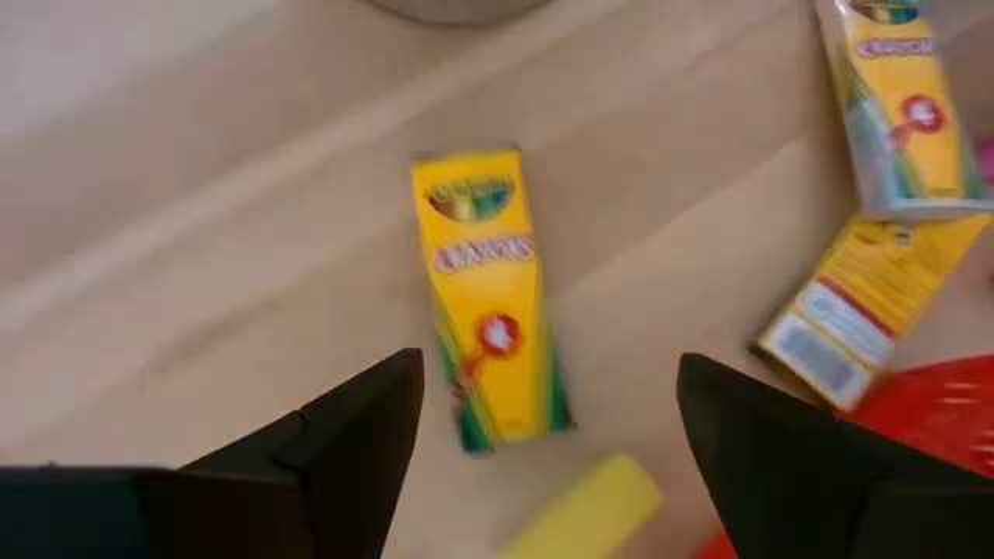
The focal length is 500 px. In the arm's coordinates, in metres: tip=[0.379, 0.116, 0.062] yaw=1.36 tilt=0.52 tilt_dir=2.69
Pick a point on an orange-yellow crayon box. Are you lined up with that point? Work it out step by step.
Orange-yellow crayon box: pixel (490, 317)
Spot straight below the gripper: (509, 370)
Gap right in the picture ≈ -0.007 m
Gap up in the picture ≈ 0.018 m
Picture right, in the arm's axes = (cos(yaw), sin(yaw)) = (cos(1.36), sin(1.36)) = (0.209, 0.978)
Picture up, in the arm's axes = (-sin(yaw), cos(yaw)) = (-0.978, 0.209)
Move = gap right · picture right + gap up · picture up = -0.007 · (0.209, 0.978) + 0.018 · (-0.978, 0.209) = (-0.019, -0.003) m
New position = tip + move = (0.379, 0.116) + (-0.019, -0.003) = (0.360, 0.113) m
Length of the move = √((-0.019)² + (-0.003)²) = 0.019 m
Lined up (within 0.02 m)? 0.019 < 0.02, so yes
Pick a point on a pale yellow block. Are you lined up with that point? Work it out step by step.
Pale yellow block: pixel (583, 505)
Spot straight below the gripper: (509, 370)
Gap right in the picture ≈ 0.026 m
Gap up in the picture ≈ -0.046 m
Picture right, in the arm's axes = (cos(yaw), sin(yaw)) = (cos(1.36), sin(1.36)) = (0.209, 0.978)
Picture up, in the arm's axes = (-sin(yaw), cos(yaw)) = (-0.978, 0.209)
Move = gap right · picture right + gap up · picture up = 0.026 · (0.209, 0.978) + (-0.046) · (-0.978, 0.209) = (0.050, 0.016) m
New position = tip + move = (0.379, 0.116) + (0.050, 0.016) = (0.429, 0.132) m
Length of the move = √(0.050² + 0.016²) = 0.052 m
Lined up (within 0.02 m)? 0.052 ≥ 0.02, so no
